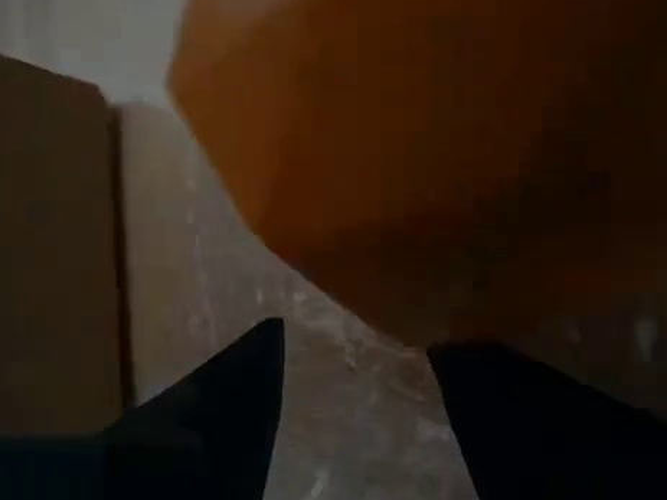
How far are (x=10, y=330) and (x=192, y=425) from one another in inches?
4.64

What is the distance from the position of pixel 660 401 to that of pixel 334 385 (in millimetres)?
71

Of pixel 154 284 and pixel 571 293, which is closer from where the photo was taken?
pixel 571 293

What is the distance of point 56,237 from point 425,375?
13.1 cm

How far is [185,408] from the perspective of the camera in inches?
2.45

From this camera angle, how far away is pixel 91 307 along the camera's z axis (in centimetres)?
16.6

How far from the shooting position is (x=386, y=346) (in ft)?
0.391

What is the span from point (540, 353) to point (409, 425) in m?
0.035

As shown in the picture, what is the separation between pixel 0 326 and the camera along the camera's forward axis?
13.9cm

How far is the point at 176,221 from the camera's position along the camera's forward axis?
15.8 cm

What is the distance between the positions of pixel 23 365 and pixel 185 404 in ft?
0.370

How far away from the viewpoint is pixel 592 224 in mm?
97

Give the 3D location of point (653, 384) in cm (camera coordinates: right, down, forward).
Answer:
(6.2, 2.6, 9.1)

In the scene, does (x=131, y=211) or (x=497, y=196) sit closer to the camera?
(x=497, y=196)

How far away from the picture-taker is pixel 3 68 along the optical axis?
14.8cm

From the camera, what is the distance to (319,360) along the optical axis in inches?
5.03

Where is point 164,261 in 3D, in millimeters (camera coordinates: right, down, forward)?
(-59, 4, 161)

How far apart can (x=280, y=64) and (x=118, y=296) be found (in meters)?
0.108

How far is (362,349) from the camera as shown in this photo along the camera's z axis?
122 millimetres

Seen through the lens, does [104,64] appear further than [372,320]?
Yes

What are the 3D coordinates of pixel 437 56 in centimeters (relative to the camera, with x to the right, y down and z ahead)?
(2.4, -4.5, 10.9)
